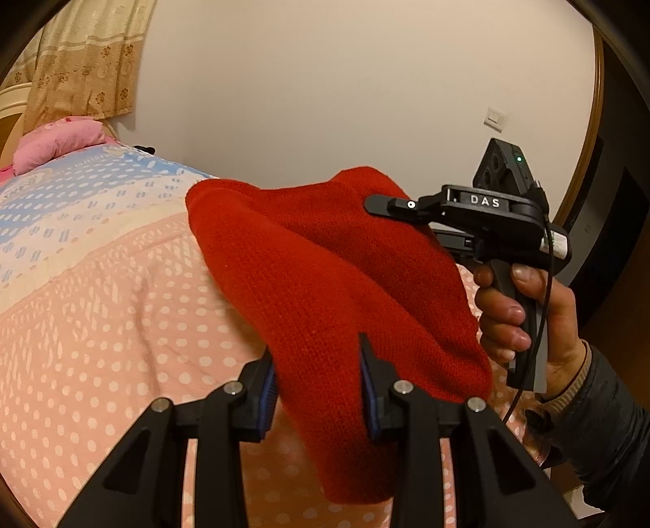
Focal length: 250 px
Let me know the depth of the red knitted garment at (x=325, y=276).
12.7 centimeters
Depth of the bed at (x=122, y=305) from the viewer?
20.4 centimeters
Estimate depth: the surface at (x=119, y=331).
17.9 centimeters
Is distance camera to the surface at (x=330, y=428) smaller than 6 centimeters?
no
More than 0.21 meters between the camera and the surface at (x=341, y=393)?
no
